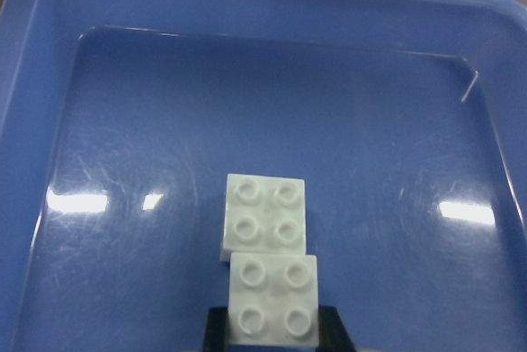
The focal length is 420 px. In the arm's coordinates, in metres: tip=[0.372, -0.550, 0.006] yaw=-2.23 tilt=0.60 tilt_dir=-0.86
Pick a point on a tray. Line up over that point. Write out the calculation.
Tray: pixel (14, 236)
Spot straight below the gripper: (271, 333)
Offset right in the picture ≈ -0.101 m
Offset up in the picture ≈ 0.036 m
Picture right, in the arm's axes = (cos(yaw), sin(yaw)) = (cos(-2.23), sin(-2.23)) = (-0.612, -0.790)
Picture up, in the arm's axes = (-sin(yaw), cos(yaw)) = (0.790, -0.612)
Move = offset right * picture right + offset up * picture up = -0.101 * (-0.612, -0.790) + 0.036 * (0.790, -0.612) = (0.090, 0.058) m
Target = tip + move = (0.372, -0.550) + (0.090, 0.058) = (0.462, -0.492) m
Length of the move = sqrt(0.090^2 + 0.058^2) = 0.107 m
Lined up before the move (within 0.02 m)? 0.107 >= 0.02, so no
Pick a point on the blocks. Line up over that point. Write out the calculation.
Blocks: pixel (268, 259)
Spot straight below the gripper: (271, 333)
Offset right in the picture ≈ -0.003 m
Offset up in the picture ≈ 0.024 m
Picture right, in the arm's axes = (cos(yaw), sin(yaw)) = (cos(-2.23), sin(-2.23)) = (-0.612, -0.790)
Picture up, in the arm's axes = (-sin(yaw), cos(yaw)) = (0.790, -0.612)
Move = offset right * picture right + offset up * picture up = -0.003 * (-0.612, -0.790) + 0.024 * (0.790, -0.612) = (0.021, -0.012) m
Target = tip + move = (0.372, -0.550) + (0.021, -0.012) = (0.393, -0.562) m
Length of the move = sqrt(0.021^2 + (-0.012)^2) = 0.024 m
Lined up before the move (within 0.02 m)? 0.024 >= 0.02, so no
